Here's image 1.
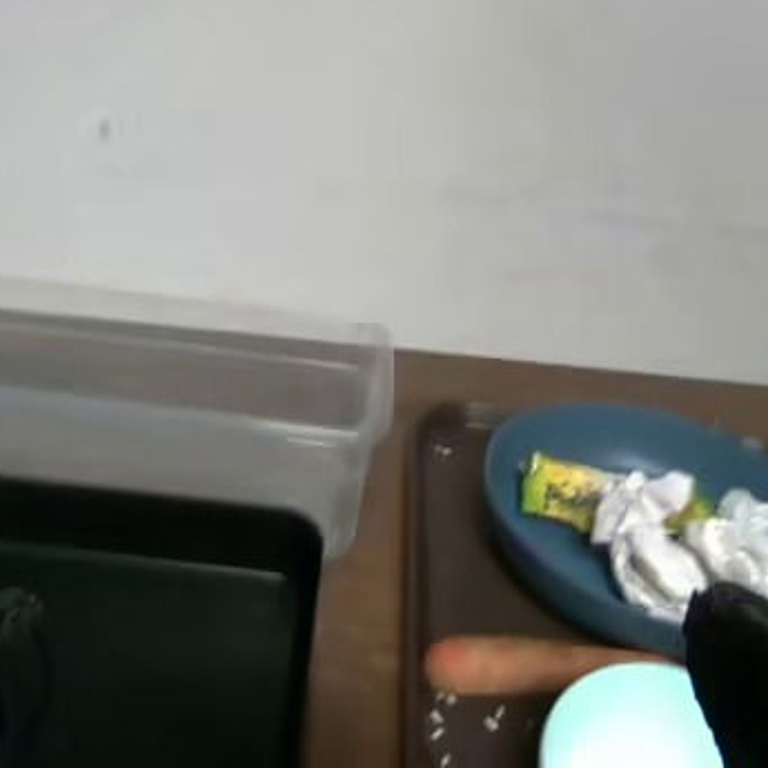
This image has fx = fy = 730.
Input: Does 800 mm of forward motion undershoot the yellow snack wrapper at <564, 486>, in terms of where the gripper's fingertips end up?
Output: Nope
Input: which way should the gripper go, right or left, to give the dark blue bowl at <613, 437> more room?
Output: Left
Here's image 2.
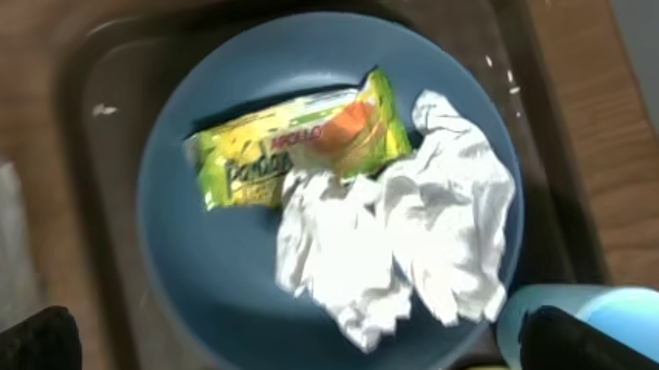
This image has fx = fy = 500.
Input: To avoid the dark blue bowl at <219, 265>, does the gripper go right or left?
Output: Right
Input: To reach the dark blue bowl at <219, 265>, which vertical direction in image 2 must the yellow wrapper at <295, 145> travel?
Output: Down
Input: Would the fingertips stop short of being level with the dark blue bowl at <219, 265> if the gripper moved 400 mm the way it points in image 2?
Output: Nope
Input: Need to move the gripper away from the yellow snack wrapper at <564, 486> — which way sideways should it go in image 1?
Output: Left
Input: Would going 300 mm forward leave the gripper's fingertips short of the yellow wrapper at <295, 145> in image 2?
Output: Nope
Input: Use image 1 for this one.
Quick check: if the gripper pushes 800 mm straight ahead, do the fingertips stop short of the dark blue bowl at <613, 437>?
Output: Nope
